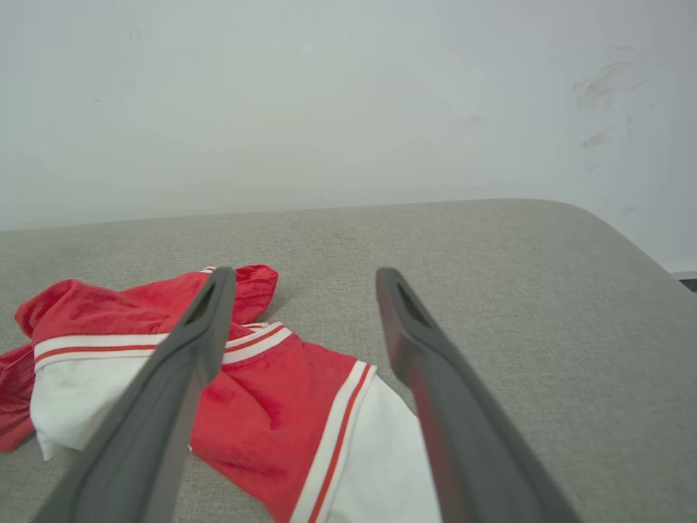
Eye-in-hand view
garment (x, y): (274,392)
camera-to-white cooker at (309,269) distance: Not visible
